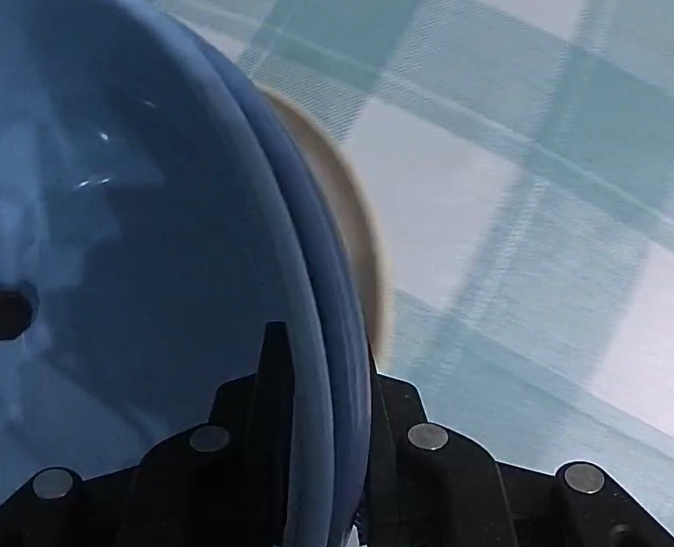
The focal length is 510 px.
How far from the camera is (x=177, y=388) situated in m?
0.160

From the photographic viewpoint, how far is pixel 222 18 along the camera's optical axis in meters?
0.253

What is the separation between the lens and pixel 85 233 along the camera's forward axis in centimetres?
16.9

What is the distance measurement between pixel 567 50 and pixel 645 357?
15.1 centimetres

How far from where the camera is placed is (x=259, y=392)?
0.093 meters

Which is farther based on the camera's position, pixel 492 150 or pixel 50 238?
pixel 492 150

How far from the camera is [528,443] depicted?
20.9 centimetres

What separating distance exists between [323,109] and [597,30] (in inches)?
5.87

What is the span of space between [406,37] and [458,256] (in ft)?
0.364

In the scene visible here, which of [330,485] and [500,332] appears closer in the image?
[330,485]

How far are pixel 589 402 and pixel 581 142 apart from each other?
0.118 metres

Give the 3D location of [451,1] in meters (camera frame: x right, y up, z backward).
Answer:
(0.060, 0.137, -0.230)

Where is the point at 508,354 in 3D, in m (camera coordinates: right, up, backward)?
(0.075, -0.036, -0.214)

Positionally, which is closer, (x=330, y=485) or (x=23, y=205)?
(x=330, y=485)

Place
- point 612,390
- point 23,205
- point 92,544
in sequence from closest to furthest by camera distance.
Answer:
1. point 92,544
2. point 23,205
3. point 612,390

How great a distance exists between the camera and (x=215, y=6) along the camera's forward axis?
25.4cm

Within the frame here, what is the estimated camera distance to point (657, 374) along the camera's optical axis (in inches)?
7.84

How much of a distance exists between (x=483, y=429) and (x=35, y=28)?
229 millimetres

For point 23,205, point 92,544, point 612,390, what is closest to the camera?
point 92,544

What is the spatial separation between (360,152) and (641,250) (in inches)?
5.53

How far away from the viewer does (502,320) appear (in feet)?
0.708

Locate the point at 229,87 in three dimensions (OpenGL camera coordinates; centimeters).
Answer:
(-1.8, 3.2, -8.2)

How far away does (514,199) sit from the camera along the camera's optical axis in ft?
0.716
